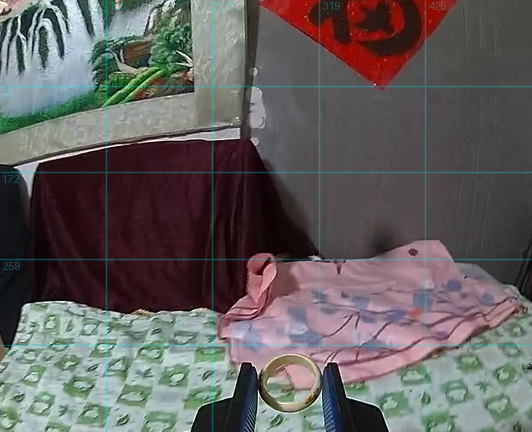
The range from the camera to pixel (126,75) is 70.5 centimetres.
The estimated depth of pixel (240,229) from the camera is 59.9 centimetres.
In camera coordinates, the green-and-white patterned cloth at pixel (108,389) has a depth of 42.4 centimetres.
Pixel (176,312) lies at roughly 59.9 centimetres from the camera.
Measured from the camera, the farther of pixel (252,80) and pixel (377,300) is pixel (252,80).
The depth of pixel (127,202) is 59.6 centimetres.
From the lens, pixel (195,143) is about 58.4 centimetres away.
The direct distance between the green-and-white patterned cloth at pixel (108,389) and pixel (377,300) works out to 45.1 centimetres.
